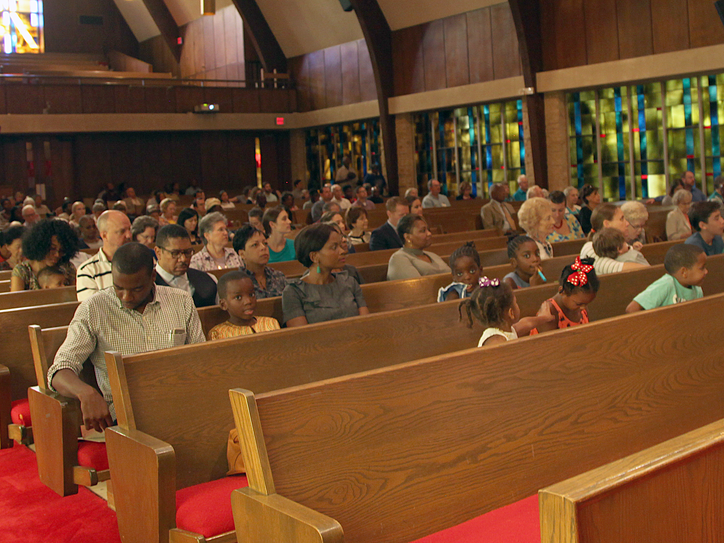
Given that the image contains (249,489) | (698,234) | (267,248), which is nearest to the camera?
(249,489)

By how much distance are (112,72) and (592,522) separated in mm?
18918

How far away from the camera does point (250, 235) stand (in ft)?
13.5

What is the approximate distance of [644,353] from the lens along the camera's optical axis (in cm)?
276

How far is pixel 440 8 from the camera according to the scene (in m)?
14.4

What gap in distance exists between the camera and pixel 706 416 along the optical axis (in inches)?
116

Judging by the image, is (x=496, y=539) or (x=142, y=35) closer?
(x=496, y=539)

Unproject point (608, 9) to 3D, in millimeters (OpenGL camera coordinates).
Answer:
(3864, 4097, -12129)

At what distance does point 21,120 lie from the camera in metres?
15.3

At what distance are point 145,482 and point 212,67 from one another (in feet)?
60.0

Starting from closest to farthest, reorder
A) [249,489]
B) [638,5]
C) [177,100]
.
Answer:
[249,489], [638,5], [177,100]

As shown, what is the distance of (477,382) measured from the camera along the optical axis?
2284 mm

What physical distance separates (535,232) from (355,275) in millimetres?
1783

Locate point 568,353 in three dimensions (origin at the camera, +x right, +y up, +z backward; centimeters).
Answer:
(67, -27, -252)

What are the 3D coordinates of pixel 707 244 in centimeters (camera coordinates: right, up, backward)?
(241, 19, -541)

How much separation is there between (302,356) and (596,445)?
3.55 feet

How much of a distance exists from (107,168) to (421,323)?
15622 millimetres

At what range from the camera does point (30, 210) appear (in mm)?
8818

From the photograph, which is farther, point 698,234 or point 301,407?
point 698,234

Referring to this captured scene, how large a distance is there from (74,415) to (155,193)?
13.6m

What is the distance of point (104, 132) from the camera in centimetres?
1690

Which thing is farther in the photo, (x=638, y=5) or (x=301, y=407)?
(x=638, y=5)

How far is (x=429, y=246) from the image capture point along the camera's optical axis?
5798 mm
